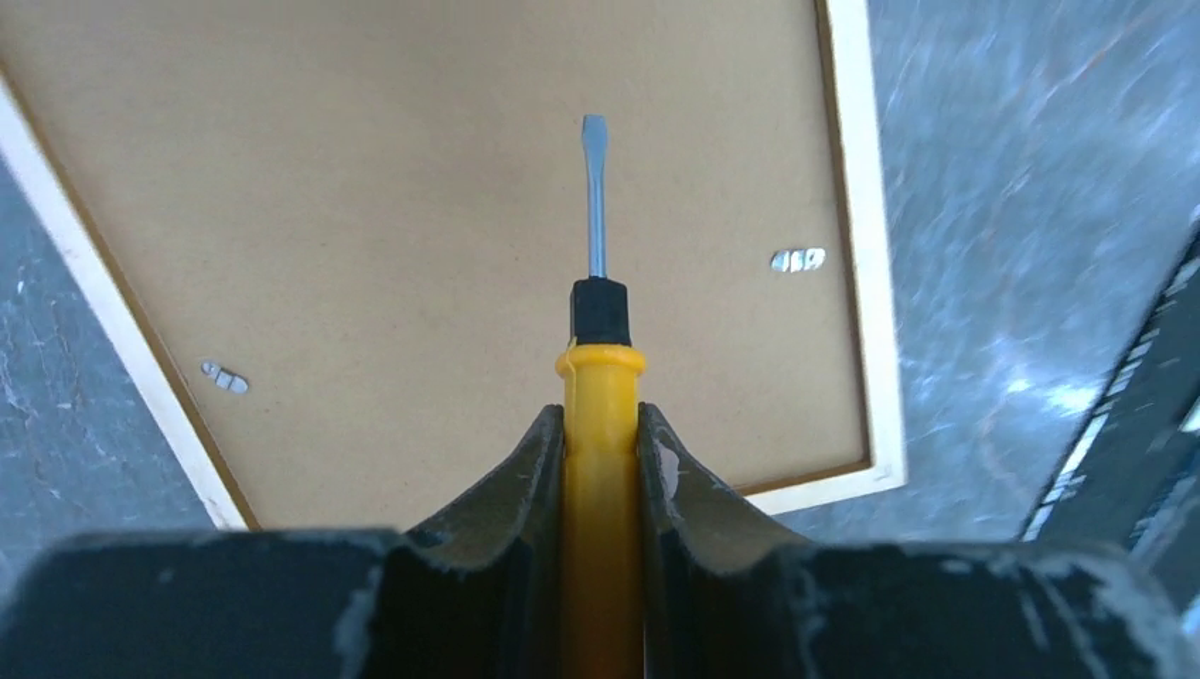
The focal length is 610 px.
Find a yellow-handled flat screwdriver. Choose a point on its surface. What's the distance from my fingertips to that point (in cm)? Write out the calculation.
Where the fingertips would meet: pixel (601, 418), depth ≈ 14.9 cm
Yellow-handled flat screwdriver: pixel (600, 412), depth ≈ 11.9 cm
Ahead = object depth - fingertip depth = 11.9 - 14.9 = -3.0 cm
Right of the fingertips ≈ 0.0 cm
Down from the fingertips ≈ -0.5 cm
Straight-line distance = sqrt(ahead^2 + right^2 + down^2) = sqrt((-3.0)^2 + 0.0^2 + (-0.5)^2) = 3.0 cm
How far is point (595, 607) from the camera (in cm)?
10.0
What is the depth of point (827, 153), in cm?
25.6
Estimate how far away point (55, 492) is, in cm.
31.2
